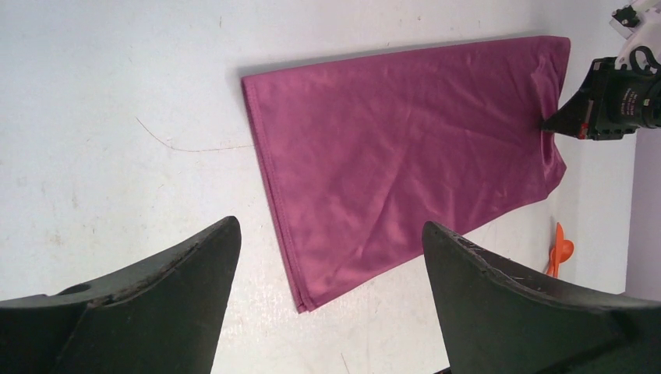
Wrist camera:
distance camera the spot at pixel (x=288, y=344)
Measure in inches. Format: JSON

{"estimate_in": 13.6}

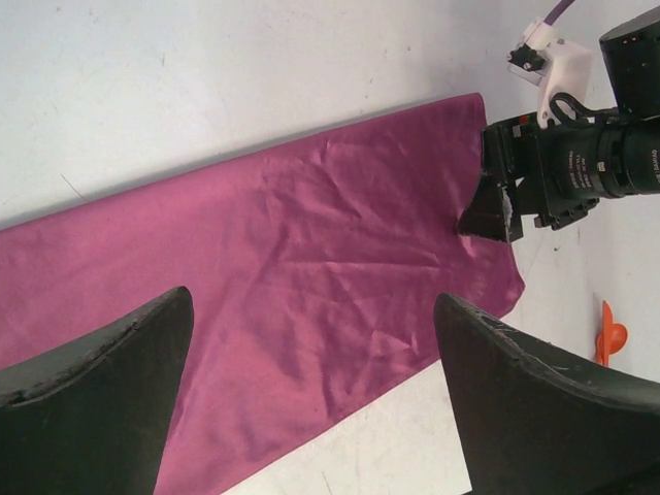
distance camera the spot at pixel (x=318, y=124)
Measure in inches. Format: JSON

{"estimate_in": 14.9}

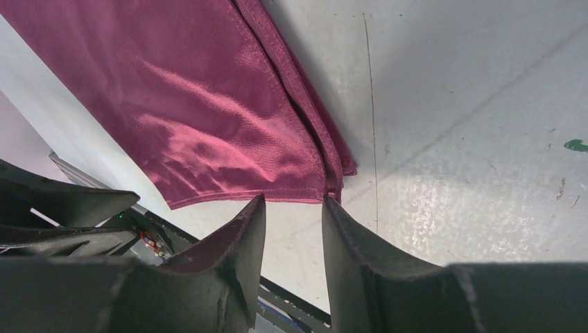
distance camera the spot at pixel (x=213, y=171)
Measure in inches. Format: JSON

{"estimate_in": 9.2}

